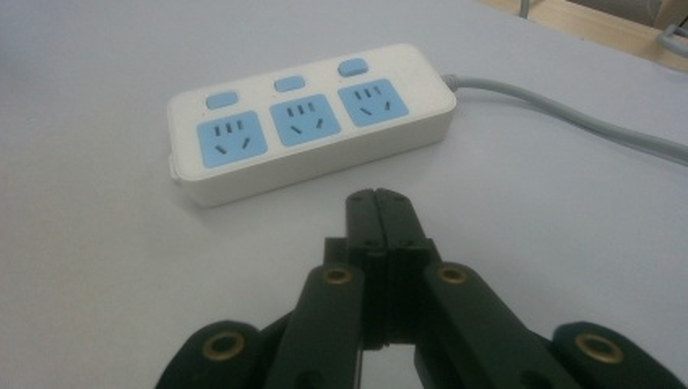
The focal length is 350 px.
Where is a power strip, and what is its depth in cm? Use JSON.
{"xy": [309, 122], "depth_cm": 20.2}
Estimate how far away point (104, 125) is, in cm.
24.0
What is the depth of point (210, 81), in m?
0.265
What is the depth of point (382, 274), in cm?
8.2
